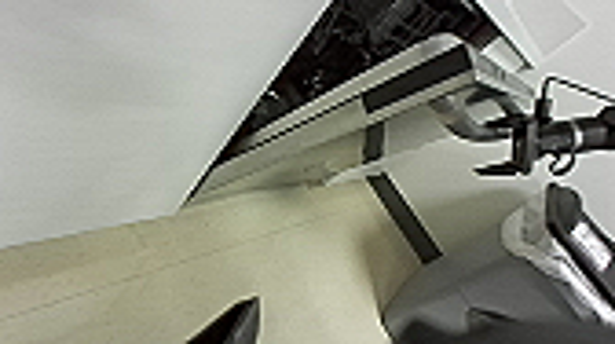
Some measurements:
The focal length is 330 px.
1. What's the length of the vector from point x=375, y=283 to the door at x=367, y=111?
98.1 centimeters
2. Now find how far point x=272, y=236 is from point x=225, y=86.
70.6 centimeters
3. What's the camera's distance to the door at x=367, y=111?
49.1 centimeters
